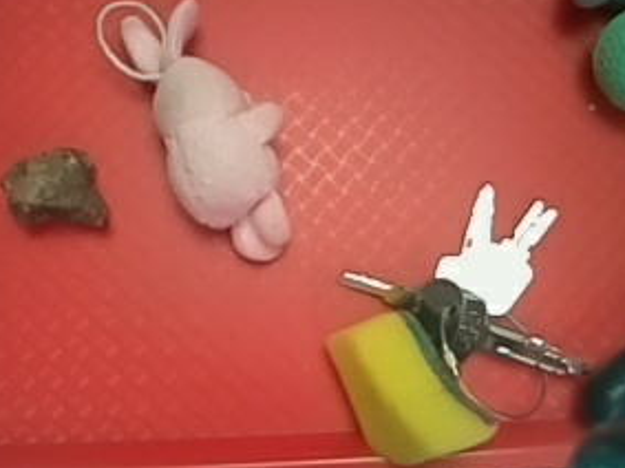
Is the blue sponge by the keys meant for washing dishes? The sponge by the keys is actually yellow, not blue, and I can't tell what it's used for.
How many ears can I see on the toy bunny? Two ears are visible on the bunny.
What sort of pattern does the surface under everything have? It has a crisscross, basket-weave texture.
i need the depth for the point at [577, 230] about 12.1 in
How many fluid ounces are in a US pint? 16 fluid ounces
